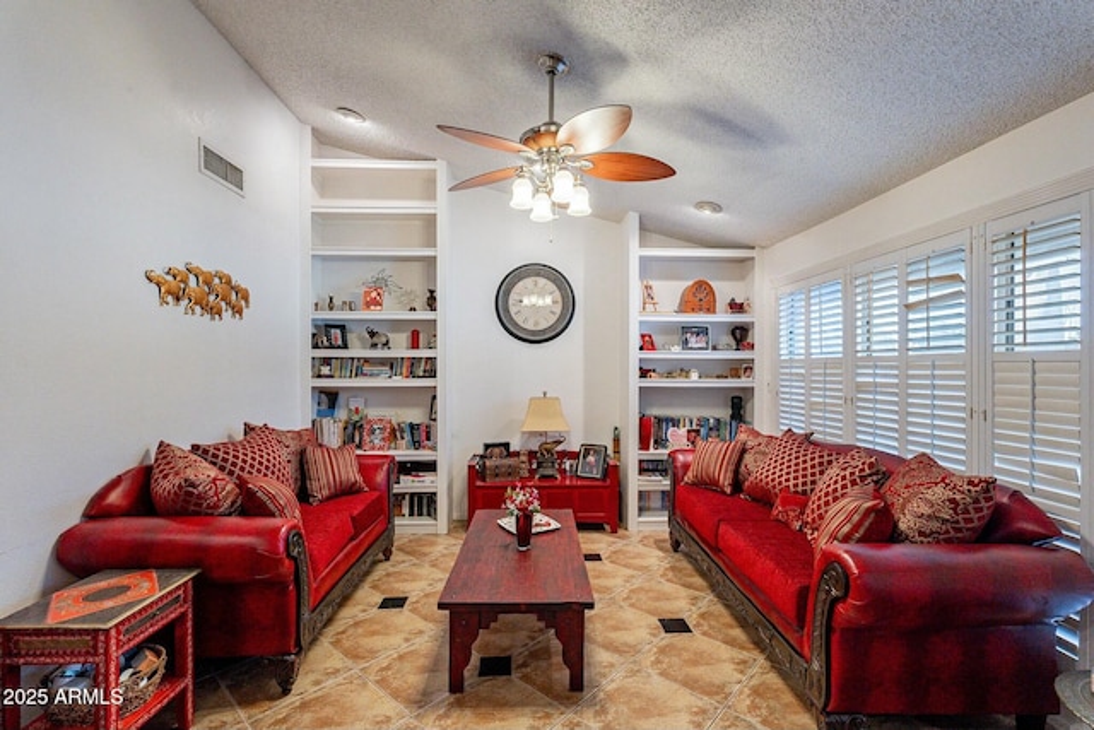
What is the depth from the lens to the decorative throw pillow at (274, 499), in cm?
236.3
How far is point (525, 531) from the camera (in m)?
2.650
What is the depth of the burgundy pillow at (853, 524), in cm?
202.5
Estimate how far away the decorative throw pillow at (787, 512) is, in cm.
291.2
